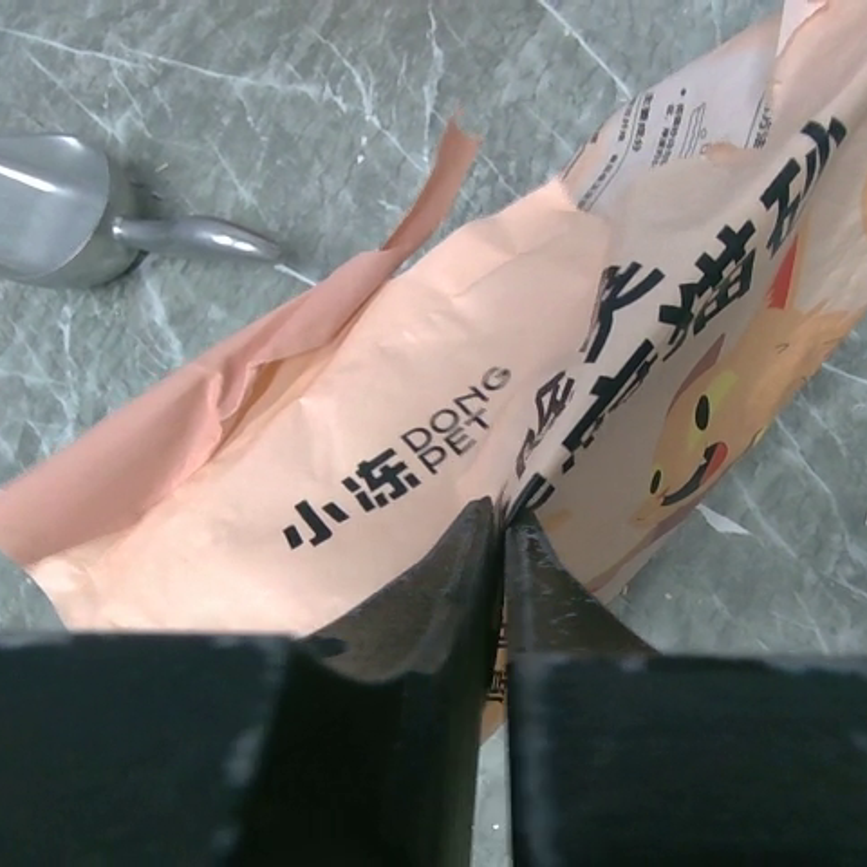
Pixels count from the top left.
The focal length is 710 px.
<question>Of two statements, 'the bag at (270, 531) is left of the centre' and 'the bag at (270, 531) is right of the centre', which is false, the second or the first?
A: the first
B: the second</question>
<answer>B</answer>
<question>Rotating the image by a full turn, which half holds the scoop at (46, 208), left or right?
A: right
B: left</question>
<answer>B</answer>
